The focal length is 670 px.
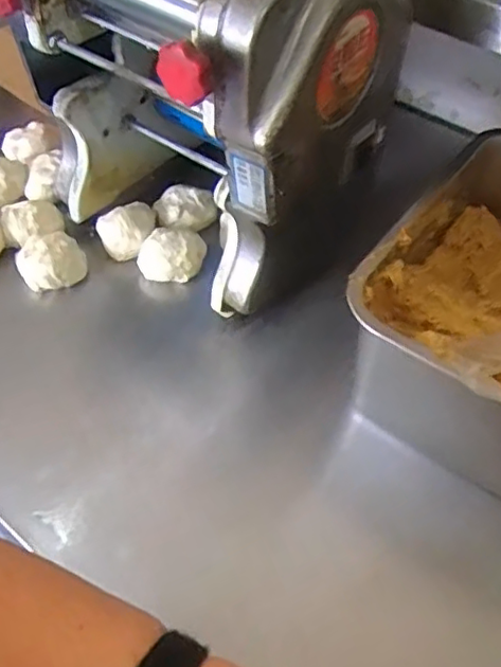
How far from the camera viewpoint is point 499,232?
0.749 m

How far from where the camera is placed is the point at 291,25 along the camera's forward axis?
47.1 centimetres

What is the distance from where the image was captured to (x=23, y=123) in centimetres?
86.0

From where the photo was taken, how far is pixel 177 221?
0.784 meters

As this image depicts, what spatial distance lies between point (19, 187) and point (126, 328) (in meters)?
0.226

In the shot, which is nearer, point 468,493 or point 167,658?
point 167,658

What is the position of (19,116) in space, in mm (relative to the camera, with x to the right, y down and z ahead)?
(-302, -284, 860)

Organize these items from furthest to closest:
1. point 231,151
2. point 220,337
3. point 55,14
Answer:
1. point 220,337
2. point 55,14
3. point 231,151

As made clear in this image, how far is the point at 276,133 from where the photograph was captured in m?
0.506

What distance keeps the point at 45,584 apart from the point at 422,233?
47.6 cm

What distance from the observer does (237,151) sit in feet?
1.743

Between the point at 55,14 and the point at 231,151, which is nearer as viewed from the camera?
the point at 231,151

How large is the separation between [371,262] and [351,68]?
6.45 inches

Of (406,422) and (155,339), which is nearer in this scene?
(406,422)

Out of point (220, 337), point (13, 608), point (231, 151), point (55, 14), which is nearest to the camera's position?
point (13, 608)

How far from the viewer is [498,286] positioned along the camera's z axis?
699mm

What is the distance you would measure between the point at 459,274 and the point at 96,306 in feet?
1.307

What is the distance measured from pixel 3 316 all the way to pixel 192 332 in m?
0.211

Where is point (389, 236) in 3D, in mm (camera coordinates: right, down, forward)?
(124, -87, 595)

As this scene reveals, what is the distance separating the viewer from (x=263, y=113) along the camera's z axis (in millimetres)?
495

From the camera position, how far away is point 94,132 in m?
0.717

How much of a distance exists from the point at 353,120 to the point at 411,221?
4.25 inches

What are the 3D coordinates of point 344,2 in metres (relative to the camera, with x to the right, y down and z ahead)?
(0.071, -0.249, 0.485)
